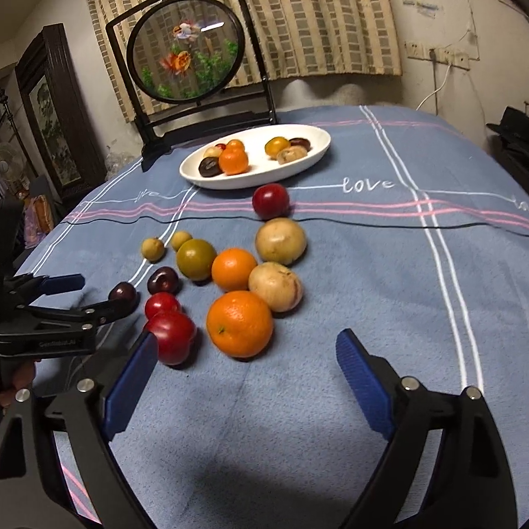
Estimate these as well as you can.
**Question:** The large round orange — how wide is it in reality (meters)? No need to be exact. Return JSON.
**Answer:** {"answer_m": 0.04}

**Question:** Tell me the distance from the camera to the large round orange. Use meters. No need to be exact. Return JSON.
**Answer:** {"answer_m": 0.15}

